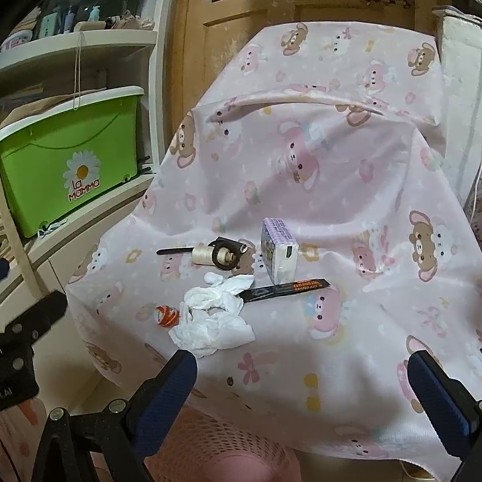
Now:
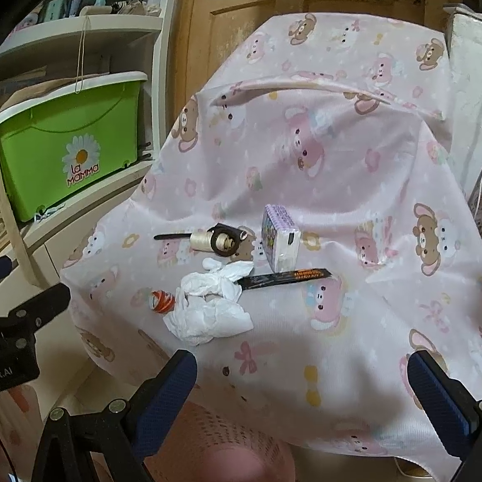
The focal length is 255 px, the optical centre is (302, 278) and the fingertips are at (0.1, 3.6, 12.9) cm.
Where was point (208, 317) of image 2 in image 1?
[211, 330]
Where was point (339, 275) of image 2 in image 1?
[337, 285]
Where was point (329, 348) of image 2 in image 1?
[328, 356]
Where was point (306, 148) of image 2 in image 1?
[301, 162]
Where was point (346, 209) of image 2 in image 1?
[343, 219]
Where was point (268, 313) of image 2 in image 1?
[269, 324]
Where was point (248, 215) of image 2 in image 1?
[247, 228]
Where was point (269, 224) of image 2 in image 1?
[267, 237]
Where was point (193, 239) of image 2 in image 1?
[194, 253]
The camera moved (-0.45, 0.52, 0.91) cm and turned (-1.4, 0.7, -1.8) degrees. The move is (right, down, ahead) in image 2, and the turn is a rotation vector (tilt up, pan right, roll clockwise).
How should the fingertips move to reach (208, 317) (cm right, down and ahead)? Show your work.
Match in image 1: (211, 330)
Lens distortion: small
With the camera's turn undone = (211, 330) rotated by (1.4, -0.7, 1.8) degrees = (206, 321)
Disparity in y = 321 − 317 = 4 px, too small to triangulate
Depth by eye ≈ 20.8 cm
Right of the camera ≈ -8.2 cm
Down from the camera ≈ 3.4 cm
From the fingertips = (right, down, depth) − fingertips = (-8.2, 3.4, 20.8) − (0.1, 3.6, 12.9) = (-8.3, -0.2, 7.9) cm
Is that point where the fingertips would close? no
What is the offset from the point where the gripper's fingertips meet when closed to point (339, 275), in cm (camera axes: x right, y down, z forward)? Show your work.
Match in image 1: (337, 285)
Lens distortion: small
With the camera's turn undone = (337, 285) rotated by (1.4, -0.7, 1.8) degrees = (334, 280)
Disparity in x = 334 − 339 = -5 px, too small to triangulate
Depth by eye ≈ 29.0 cm
Right of the camera = (x − centre x) × depth / focal length = (339 − 302) × 29.0 / 255 = 4.2 cm
Down from the camera = (y − centre y) × depth / focal length = (275 − 278) × 29.0 / 255 = -0.3 cm
From the fingertips = (right, down, depth) − fingertips = (4.2, -0.3, 29.0) − (0.1, 3.6, 12.9) = (4.1, -3.9, 16.1) cm
Is that point where the fingertips would close? no
